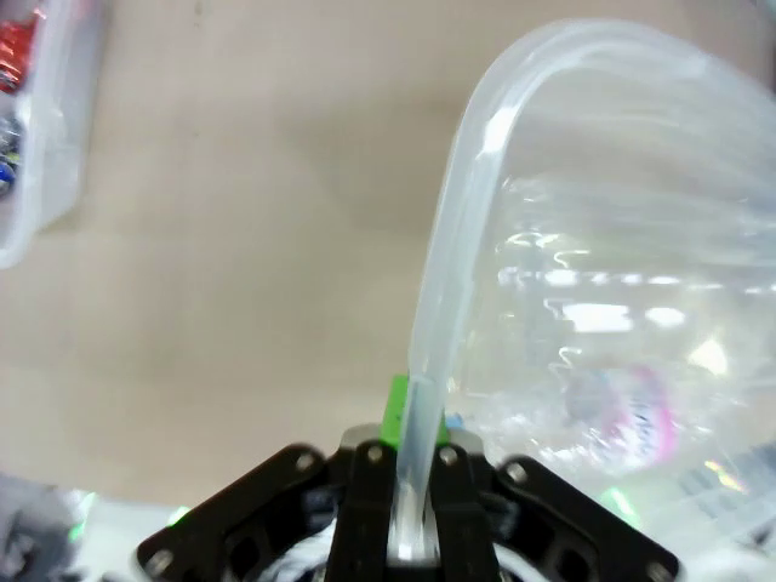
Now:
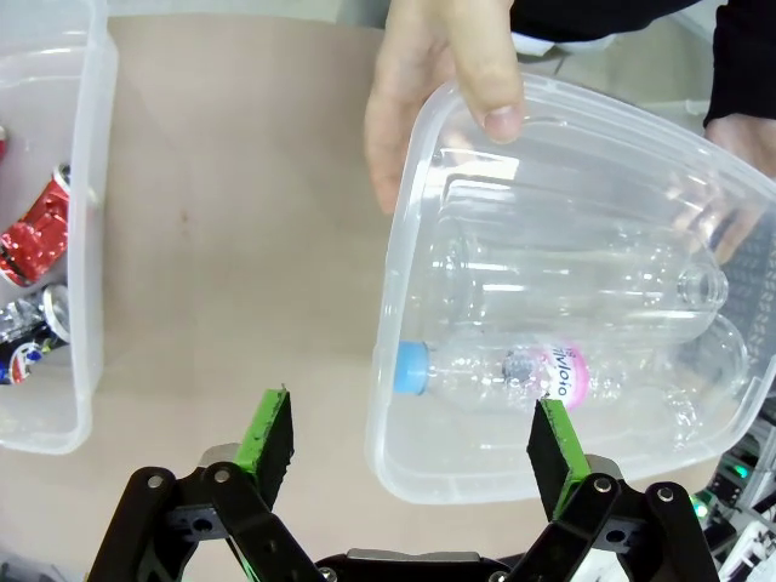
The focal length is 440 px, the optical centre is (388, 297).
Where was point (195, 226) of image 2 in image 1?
[209, 19]
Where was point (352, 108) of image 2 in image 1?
out of view
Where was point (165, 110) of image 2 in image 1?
out of view
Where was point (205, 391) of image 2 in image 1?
[199, 225]
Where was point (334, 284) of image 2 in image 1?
[373, 89]
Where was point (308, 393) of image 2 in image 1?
[333, 233]
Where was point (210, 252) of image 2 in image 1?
[222, 48]
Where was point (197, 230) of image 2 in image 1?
[209, 24]
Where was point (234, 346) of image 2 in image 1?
[241, 163]
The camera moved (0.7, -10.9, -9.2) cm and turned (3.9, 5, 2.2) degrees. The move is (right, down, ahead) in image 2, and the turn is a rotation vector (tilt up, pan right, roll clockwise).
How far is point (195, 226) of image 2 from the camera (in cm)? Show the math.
Same point in image 1: (209, 19)
Lens distortion: too large to triangulate
Depth ≈ 33.1 cm
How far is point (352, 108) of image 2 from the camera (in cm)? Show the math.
Same point in image 1: out of view, so can't triangulate
Depth ≈ 33.9 cm
